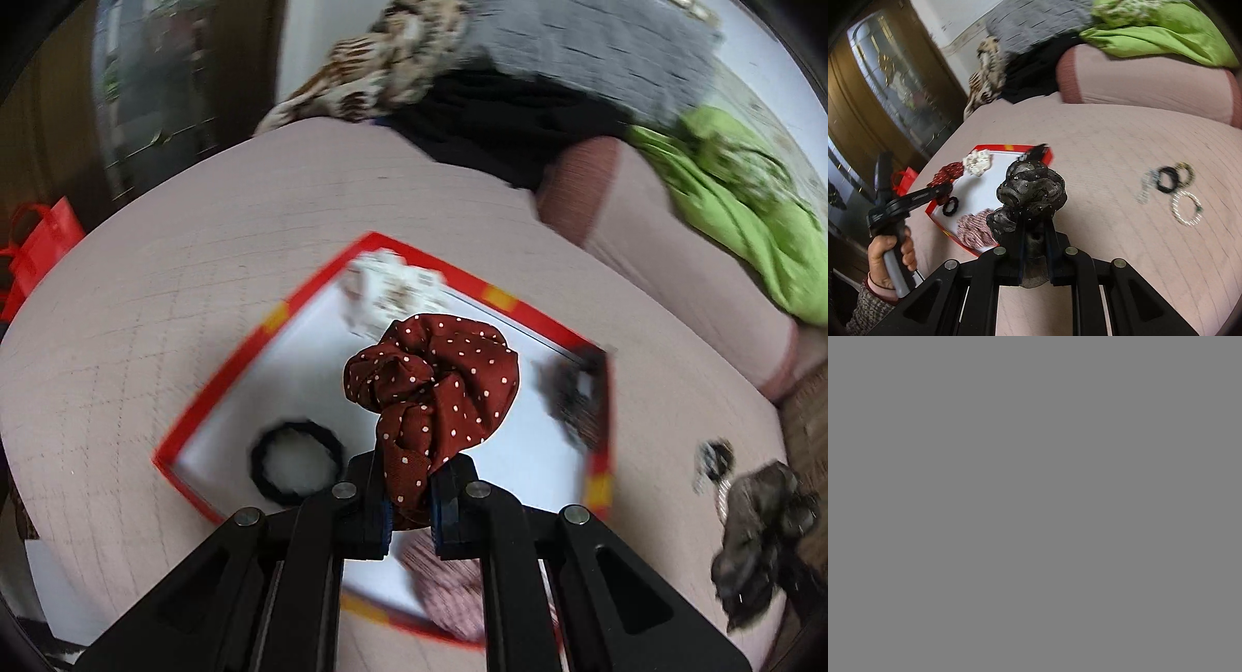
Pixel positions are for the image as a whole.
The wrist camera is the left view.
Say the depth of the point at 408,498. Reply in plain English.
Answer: Maybe 8.1 centimetres.
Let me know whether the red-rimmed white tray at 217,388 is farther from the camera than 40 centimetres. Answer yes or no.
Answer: No.
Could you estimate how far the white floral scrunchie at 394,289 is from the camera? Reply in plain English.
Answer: The depth is 23.0 centimetres.
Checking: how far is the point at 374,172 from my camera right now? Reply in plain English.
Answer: 41.9 centimetres or so.
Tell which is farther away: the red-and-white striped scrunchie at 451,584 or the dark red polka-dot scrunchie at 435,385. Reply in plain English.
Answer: The red-and-white striped scrunchie.
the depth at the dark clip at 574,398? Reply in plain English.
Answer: 22.0 centimetres from the camera.
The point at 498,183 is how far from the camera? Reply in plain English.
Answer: Maybe 49.5 centimetres.
